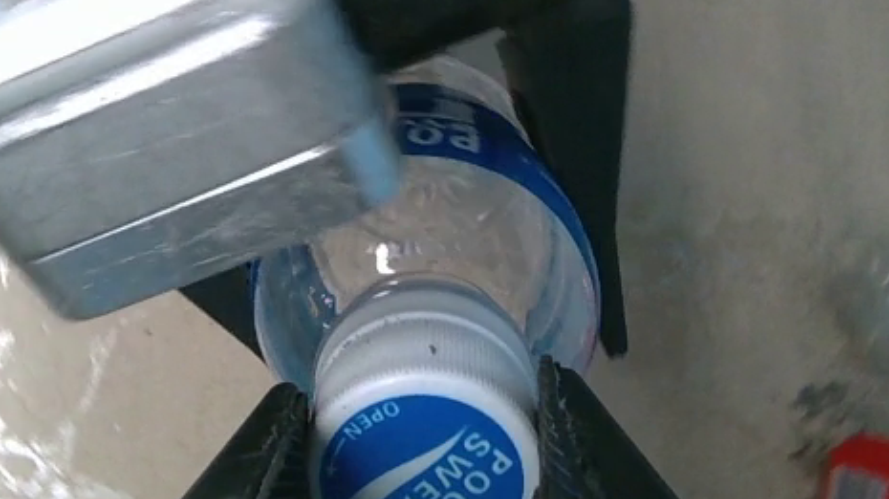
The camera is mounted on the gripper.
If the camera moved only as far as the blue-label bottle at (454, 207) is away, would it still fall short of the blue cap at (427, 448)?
no
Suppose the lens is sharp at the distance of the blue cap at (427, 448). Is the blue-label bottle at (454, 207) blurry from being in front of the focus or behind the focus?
behind the focus
